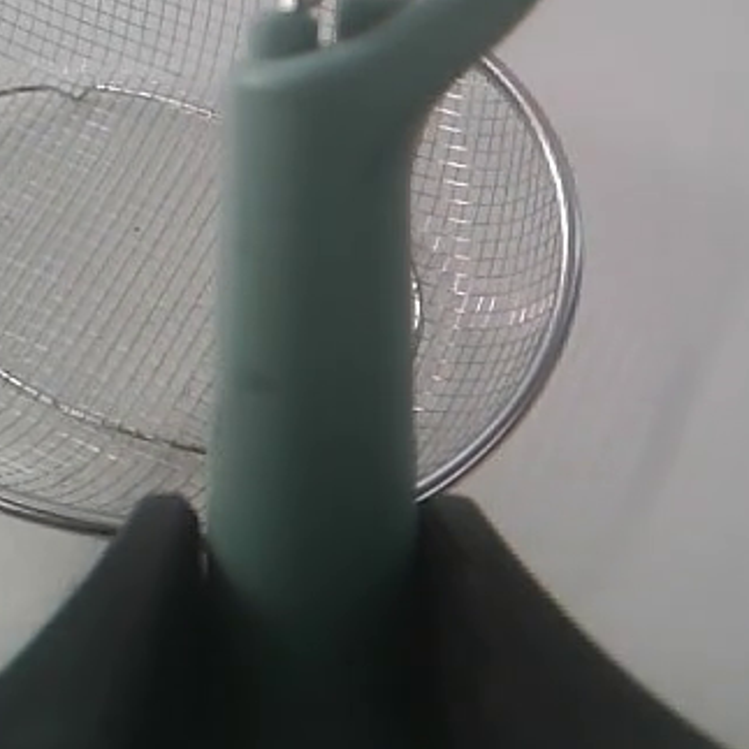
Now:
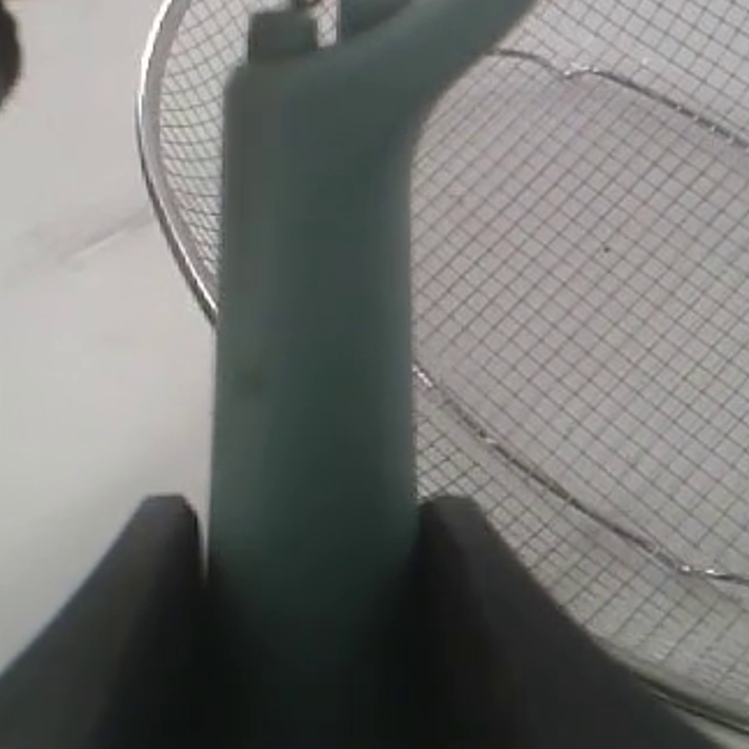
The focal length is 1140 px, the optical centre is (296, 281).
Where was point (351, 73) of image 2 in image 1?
moved
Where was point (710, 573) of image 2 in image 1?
hidden
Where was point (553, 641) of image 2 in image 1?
on the gripper
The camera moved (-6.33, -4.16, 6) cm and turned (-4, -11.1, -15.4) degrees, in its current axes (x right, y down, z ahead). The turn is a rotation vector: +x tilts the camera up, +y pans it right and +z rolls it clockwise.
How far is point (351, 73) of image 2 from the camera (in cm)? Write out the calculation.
In image 1: it moved, so can't triangulate
Depth by eye ≈ 10.5 cm
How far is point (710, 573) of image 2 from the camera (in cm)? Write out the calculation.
In image 1: hidden, so can't triangulate
Depth by eye ≈ 31.6 cm
